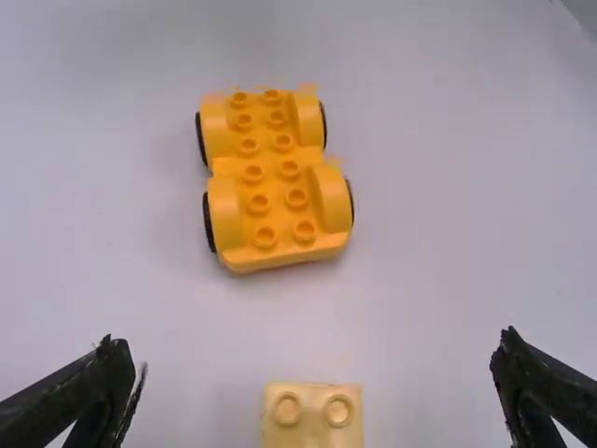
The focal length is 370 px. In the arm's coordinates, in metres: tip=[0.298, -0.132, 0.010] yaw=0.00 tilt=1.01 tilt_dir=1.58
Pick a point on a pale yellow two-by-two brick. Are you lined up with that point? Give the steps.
Pale yellow two-by-two brick: pixel (312, 417)
Spot straight below the gripper: (308, 378)
Offset right in the picture ~ 0.001 m
Offset up in the picture ~ -0.011 m
Picture right, in the arm's axes = (cos(yaw), sin(yaw)) = (cos(0.00), sin(0.00)) = (1.000, 0.000)
Picture up, in the arm's axes = (-sin(yaw), cos(yaw)) = (0.000, 1.000)
Move = offset right * picture right + offset up * picture up = 0.001 * (1.000, 0.000) + (-0.011) * (0.000, 1.000) = (0.001, -0.011) m
Goal = tip + move = (0.298, -0.132) + (0.001, -0.011) = (0.299, -0.143) m
Length of the move = sqrt(0.001**2 + (-0.011)**2) = 0.011 m
Lined up (within 0.02 m)? 0.011 < 0.02, so yes
